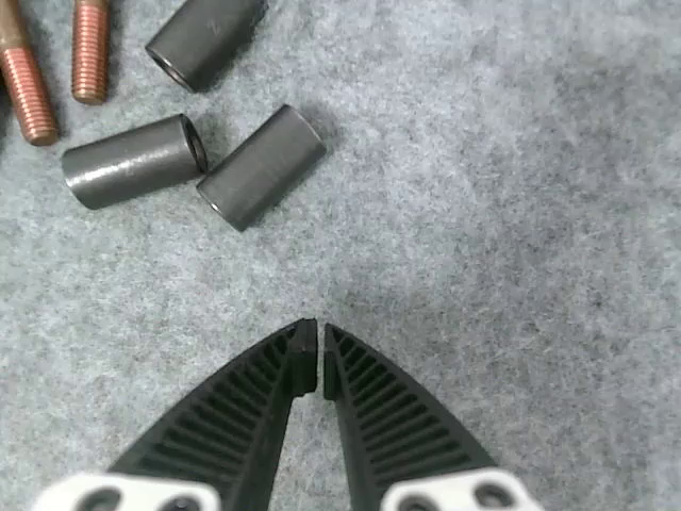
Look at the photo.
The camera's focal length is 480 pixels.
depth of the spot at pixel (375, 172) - 14.1 centimeters
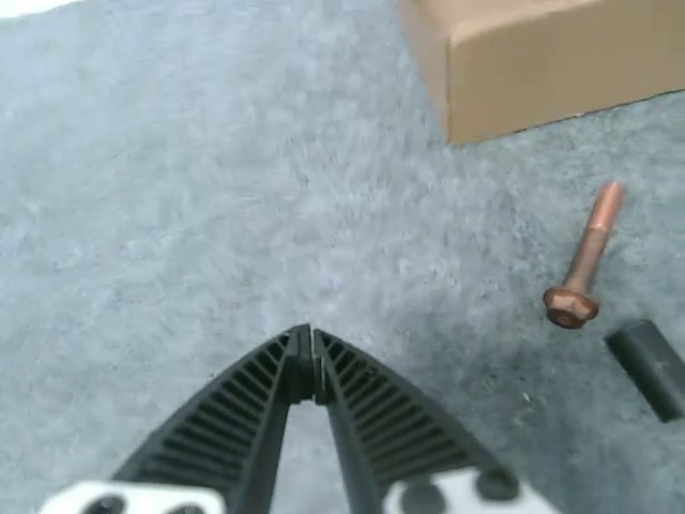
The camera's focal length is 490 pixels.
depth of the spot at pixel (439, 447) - 8.6 centimeters
